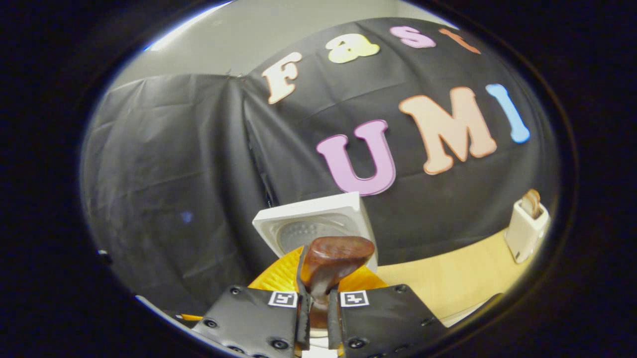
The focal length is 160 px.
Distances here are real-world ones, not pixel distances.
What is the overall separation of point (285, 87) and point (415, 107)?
1.958 feet

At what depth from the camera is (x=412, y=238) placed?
1.795 ft

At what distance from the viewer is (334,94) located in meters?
0.551

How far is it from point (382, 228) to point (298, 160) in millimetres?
484

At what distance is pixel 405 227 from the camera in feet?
1.816

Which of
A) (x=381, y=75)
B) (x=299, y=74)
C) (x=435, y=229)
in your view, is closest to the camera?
(x=381, y=75)

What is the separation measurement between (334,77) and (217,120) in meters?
0.593

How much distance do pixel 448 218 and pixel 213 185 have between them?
95.5 centimetres

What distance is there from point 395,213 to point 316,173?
367 mm

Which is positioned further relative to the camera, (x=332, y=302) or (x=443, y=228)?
(x=443, y=228)

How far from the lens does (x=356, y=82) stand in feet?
1.630

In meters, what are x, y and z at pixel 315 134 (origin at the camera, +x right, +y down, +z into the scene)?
(-0.013, -0.234, 0.632)

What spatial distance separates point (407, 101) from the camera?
436 millimetres

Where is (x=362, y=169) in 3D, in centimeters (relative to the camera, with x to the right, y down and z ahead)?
(16.7, -6.3, 58.6)

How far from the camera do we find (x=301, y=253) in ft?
0.387

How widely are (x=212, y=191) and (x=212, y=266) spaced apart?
37.5cm

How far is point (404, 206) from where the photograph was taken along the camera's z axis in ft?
1.777

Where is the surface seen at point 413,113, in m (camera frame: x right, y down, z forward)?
(0.336, -0.285, 0.441)

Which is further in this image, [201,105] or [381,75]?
[201,105]

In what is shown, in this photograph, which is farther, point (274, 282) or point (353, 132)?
point (353, 132)

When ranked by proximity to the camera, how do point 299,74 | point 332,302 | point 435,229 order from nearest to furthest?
1. point 332,302
2. point 435,229
3. point 299,74

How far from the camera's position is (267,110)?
704mm

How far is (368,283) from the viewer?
80 millimetres
